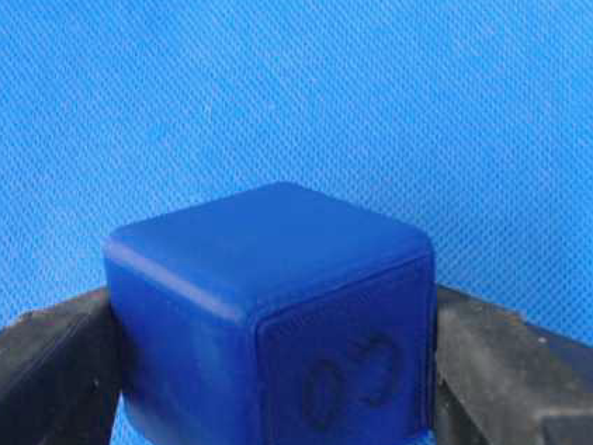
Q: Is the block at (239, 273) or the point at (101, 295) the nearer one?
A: The block at (239, 273)
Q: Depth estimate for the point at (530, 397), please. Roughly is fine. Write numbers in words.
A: Four inches
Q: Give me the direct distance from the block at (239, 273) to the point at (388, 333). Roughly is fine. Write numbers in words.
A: One inch
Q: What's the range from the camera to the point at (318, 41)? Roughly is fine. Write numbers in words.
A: Eight inches
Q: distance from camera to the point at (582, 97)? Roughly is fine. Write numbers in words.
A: Eight inches
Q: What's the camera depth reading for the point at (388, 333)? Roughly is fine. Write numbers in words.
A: Five inches
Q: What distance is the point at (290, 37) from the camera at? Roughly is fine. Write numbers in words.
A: Eight inches
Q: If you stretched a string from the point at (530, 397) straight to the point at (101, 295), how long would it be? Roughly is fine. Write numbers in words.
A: Three inches
